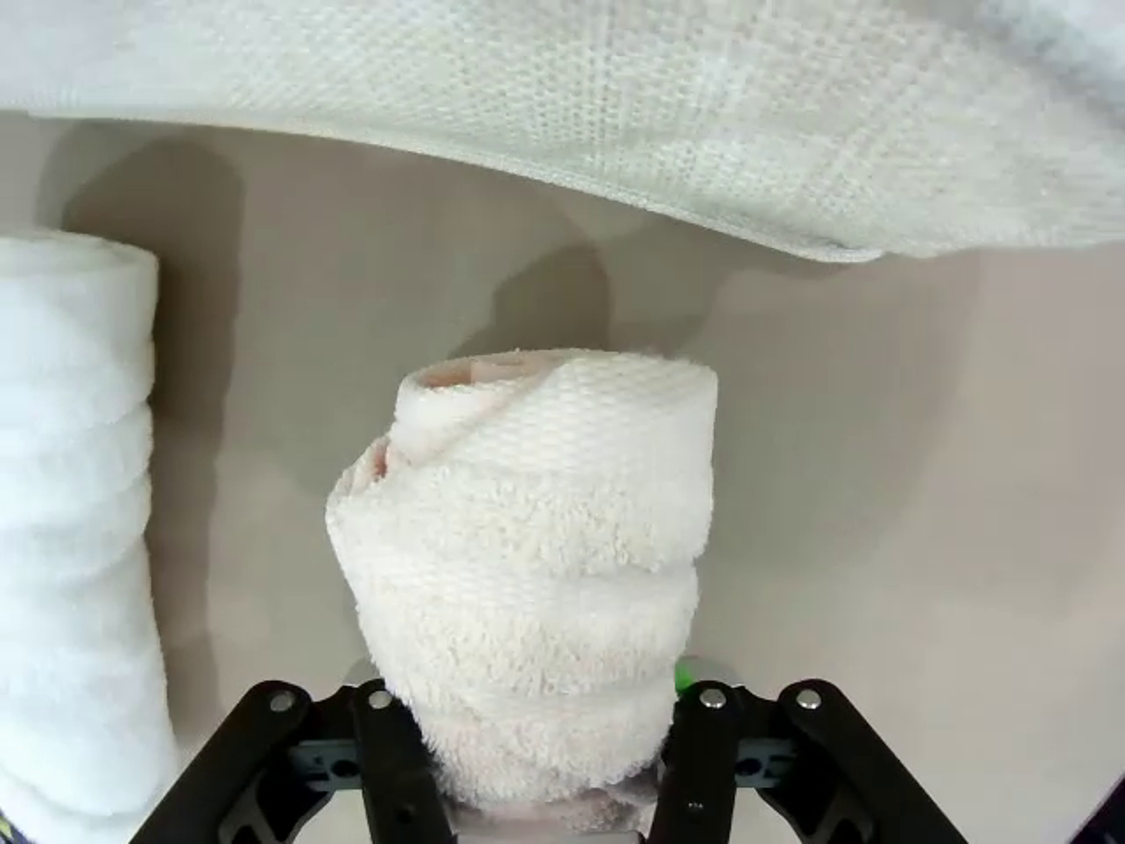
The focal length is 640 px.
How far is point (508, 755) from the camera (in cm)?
9.5
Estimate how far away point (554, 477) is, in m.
0.090
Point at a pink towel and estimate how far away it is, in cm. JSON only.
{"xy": [528, 528], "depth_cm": 9.1}
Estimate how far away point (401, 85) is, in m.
0.072
